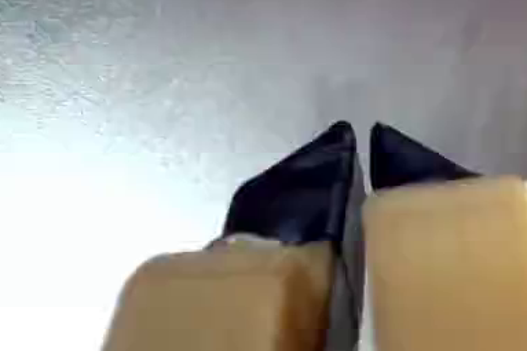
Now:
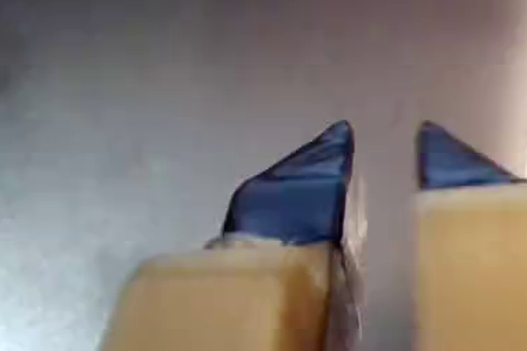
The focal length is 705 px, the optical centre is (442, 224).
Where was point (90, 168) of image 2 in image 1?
[292, 10]
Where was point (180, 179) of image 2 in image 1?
[377, 27]
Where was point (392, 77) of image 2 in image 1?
out of view
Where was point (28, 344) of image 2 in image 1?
[231, 187]
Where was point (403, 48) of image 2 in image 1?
out of view
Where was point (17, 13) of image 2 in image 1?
out of view
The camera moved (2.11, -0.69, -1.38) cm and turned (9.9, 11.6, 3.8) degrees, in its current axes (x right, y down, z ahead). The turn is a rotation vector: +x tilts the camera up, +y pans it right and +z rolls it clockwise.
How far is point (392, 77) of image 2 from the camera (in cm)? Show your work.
Match in image 1: out of view, so can't triangulate
Depth ≈ 34.8 cm
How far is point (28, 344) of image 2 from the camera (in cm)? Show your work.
Match in image 1: (231, 187)
Lens distortion: too large to triangulate
Depth ≈ 23.6 cm
